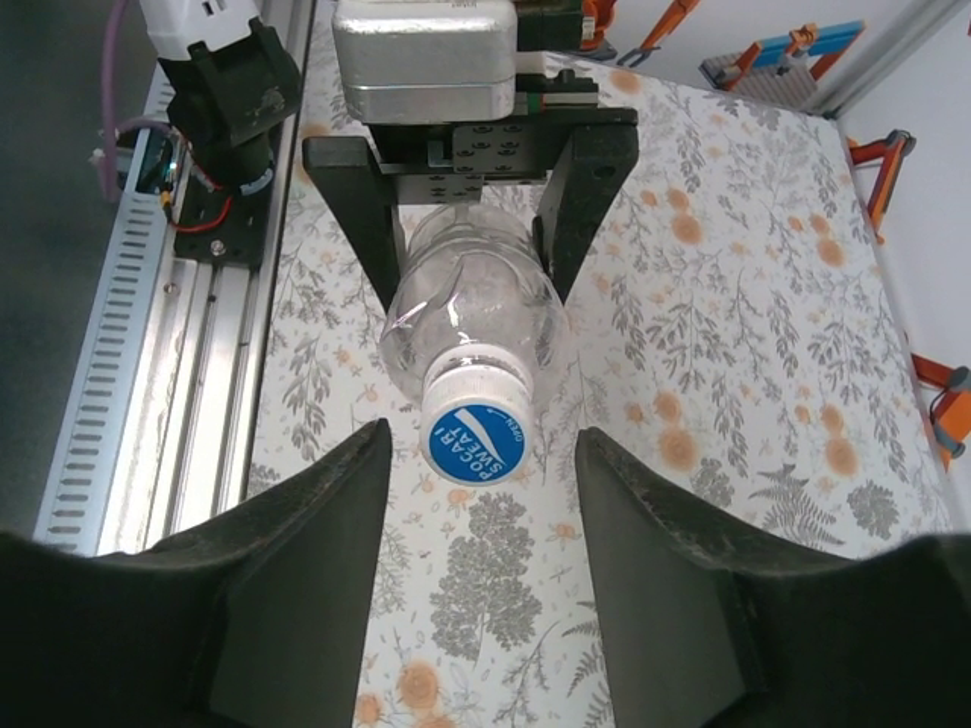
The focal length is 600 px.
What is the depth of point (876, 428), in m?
0.647
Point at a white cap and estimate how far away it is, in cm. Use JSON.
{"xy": [477, 405], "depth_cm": 14.6}
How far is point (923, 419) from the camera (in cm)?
68.0
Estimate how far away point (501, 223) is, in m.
0.232
